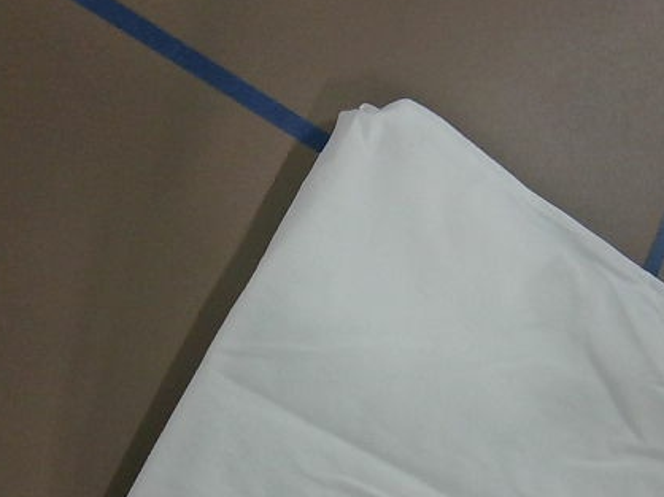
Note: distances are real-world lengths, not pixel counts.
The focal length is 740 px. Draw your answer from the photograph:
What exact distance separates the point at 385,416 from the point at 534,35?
8.02 inches

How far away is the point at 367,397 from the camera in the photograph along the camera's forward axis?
33.2 centimetres

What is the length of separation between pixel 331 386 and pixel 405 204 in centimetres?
9.1

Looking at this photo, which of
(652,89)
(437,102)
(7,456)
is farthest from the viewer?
(652,89)

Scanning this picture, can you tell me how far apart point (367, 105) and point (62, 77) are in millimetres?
133

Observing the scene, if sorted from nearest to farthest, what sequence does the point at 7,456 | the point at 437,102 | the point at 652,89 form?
the point at 7,456, the point at 437,102, the point at 652,89

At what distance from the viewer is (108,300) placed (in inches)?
12.36

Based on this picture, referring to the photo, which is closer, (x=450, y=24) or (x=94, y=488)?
(x=94, y=488)

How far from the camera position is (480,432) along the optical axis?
346mm

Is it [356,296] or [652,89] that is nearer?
[356,296]

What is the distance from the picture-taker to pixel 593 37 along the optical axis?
385mm

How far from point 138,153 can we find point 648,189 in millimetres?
255

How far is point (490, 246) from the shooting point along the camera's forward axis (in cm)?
35.6

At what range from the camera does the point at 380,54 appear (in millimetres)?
356

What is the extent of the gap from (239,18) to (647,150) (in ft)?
0.71

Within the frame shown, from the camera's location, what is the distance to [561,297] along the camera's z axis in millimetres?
364

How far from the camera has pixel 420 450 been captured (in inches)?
13.27

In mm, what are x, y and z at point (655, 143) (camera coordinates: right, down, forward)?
(168, -54, 387)

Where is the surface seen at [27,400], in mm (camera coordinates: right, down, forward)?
(-125, 63, 302)

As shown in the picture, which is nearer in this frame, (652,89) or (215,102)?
(215,102)

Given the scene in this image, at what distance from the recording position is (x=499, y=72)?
14.60 inches

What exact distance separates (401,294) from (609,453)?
0.444 ft

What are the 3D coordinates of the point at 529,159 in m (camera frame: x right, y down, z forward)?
(0.098, -0.044, 0.370)
